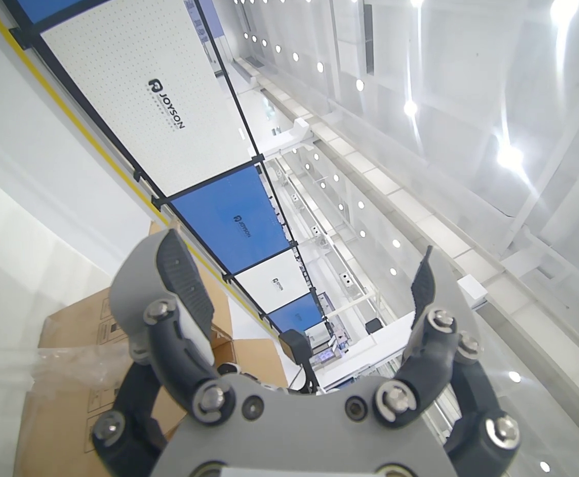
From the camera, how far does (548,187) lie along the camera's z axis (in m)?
3.308

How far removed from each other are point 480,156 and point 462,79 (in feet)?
4.489

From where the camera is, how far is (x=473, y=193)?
4514mm

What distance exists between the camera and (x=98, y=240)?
1.532 metres

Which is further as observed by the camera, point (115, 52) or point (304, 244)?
point (304, 244)

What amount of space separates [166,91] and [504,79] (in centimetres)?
450.1

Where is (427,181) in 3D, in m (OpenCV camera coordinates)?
(3.152, -1.302, 5.353)

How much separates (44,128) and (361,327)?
6.858 metres

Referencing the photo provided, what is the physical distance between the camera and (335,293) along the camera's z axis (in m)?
7.003

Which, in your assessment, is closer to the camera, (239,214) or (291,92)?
(239,214)

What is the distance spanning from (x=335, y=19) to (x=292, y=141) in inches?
128.04

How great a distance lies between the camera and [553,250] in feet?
11.681

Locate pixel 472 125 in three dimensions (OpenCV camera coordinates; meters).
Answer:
(3.211, -2.008, 3.986)

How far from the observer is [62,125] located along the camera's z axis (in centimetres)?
161.2

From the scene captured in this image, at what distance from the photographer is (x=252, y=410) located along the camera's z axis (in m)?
0.062

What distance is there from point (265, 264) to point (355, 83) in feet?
17.120

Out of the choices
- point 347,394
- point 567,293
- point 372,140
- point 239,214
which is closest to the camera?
point 347,394

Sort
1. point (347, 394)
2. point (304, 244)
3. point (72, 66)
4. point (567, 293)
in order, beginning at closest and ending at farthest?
point (347, 394) → point (72, 66) → point (567, 293) → point (304, 244)

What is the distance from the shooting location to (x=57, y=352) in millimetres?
230

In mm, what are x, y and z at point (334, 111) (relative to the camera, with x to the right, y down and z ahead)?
(1343, -3812, 7159)

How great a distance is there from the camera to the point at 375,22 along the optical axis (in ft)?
14.639

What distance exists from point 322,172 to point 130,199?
6855mm

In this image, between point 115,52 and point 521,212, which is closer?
point 115,52
